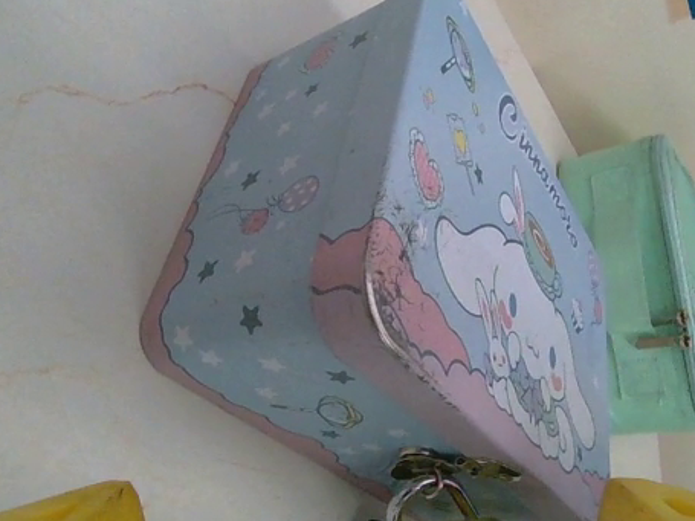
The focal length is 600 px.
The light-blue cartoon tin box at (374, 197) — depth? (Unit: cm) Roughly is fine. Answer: 13 cm.
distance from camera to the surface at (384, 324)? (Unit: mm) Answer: 120 mm.
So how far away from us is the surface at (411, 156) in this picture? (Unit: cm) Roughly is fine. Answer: 14 cm.
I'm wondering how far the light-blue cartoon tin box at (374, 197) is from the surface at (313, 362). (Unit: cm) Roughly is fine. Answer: 4 cm.
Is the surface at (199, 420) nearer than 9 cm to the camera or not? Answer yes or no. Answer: No.
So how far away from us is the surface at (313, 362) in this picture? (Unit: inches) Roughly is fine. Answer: 5 in.
